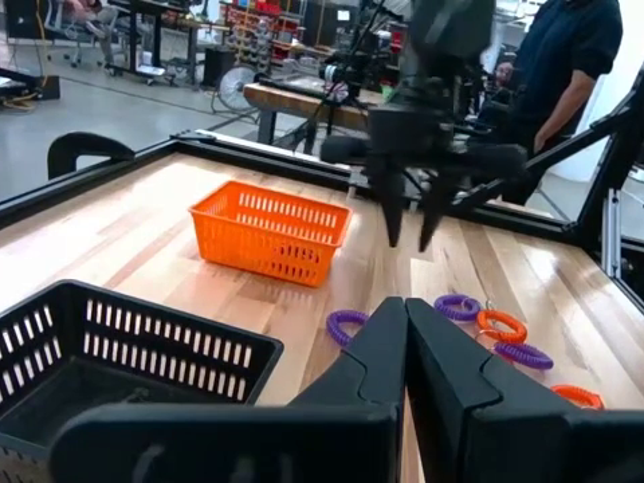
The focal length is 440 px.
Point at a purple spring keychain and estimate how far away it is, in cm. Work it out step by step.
Location: (455, 306)
Endpoints: (439, 298), (475, 316)
Size in pixels = √((475 - 439)² + (316 - 298)²) = 40 px
Real size ≈ 4.3 cm
Distance from the camera = focal length × real size / size in pixels = 440 × 4.3 / 40 = 47.3 cm
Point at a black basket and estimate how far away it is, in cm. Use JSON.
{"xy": [89, 348], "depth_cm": 29.3}
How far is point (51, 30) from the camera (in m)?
4.097
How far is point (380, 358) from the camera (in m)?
0.072
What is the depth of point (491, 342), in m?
0.424
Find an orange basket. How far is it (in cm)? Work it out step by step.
Location: (270, 232)
Endpoints: (191, 213), (335, 249)
Size in pixels = √((335 - 191)² + (249 - 213)²) = 148 px
Real size ≈ 14.3 cm
Distance from the camera = focal length × real size / size in pixels = 440 × 14.3 / 148 = 42.5 cm
